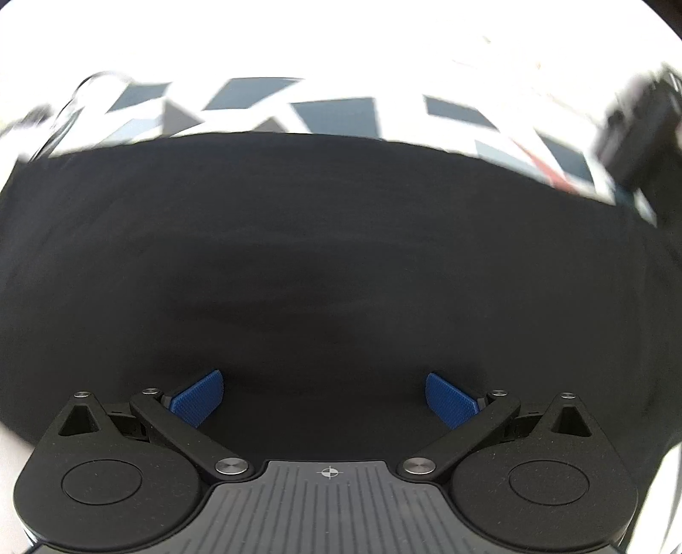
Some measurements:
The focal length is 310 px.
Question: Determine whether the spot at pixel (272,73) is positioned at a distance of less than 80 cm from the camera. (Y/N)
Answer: Y

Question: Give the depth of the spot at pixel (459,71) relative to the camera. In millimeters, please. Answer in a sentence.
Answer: The spot at pixel (459,71) appears at a camera distance of 315 mm.

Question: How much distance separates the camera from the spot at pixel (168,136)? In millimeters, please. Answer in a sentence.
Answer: The spot at pixel (168,136) is at a depth of 275 mm.

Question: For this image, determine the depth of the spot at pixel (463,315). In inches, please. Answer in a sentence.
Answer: The spot at pixel (463,315) sits 6.7 in from the camera.

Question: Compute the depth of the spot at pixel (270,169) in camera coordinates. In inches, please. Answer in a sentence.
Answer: The range from the camera to the spot at pixel (270,169) is 8.8 in.

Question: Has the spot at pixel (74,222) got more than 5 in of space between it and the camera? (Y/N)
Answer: Y

